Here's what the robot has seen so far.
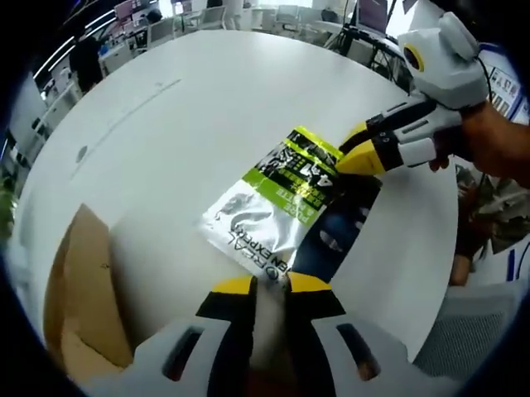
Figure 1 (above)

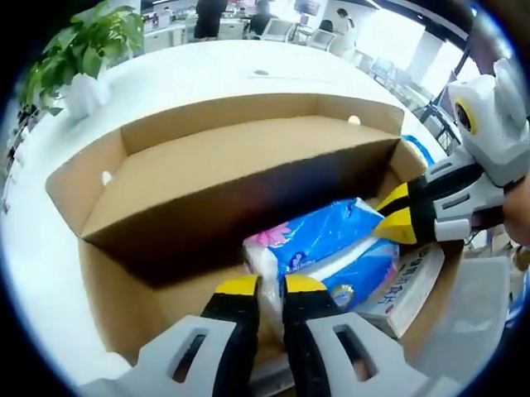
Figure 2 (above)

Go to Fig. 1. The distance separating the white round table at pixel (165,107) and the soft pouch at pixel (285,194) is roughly 23.3cm.
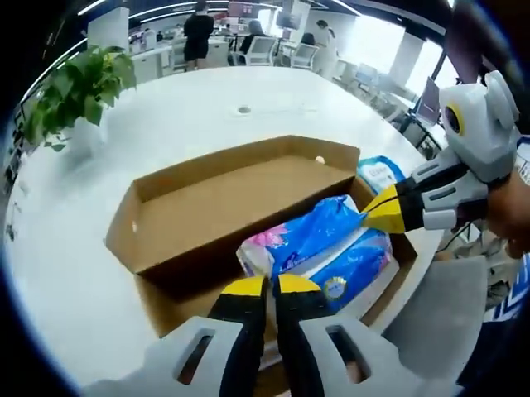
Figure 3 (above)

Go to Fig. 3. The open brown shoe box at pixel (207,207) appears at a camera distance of 19.6cm.
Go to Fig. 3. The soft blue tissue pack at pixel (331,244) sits 13.3cm from the camera.
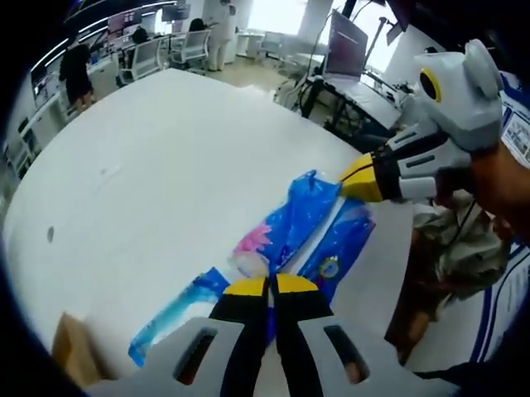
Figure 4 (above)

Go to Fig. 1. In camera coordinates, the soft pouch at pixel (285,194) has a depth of 15.9cm.
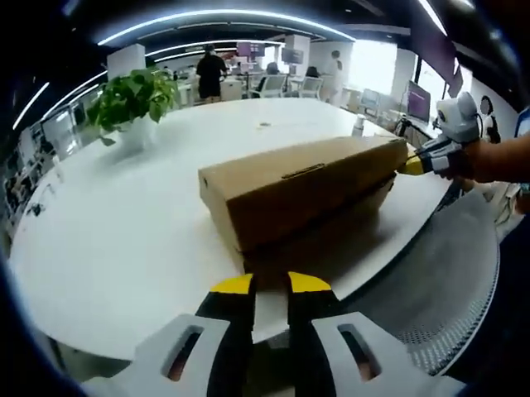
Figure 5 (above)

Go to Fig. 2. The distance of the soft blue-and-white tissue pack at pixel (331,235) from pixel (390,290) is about 7.3cm.
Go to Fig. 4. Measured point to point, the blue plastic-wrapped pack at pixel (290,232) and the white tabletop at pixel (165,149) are 31.1cm apart.
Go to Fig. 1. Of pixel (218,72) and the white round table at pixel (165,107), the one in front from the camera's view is the white round table at pixel (165,107).
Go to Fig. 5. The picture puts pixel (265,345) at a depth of 14.5cm.
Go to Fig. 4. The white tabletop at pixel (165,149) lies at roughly 30.0cm from the camera.
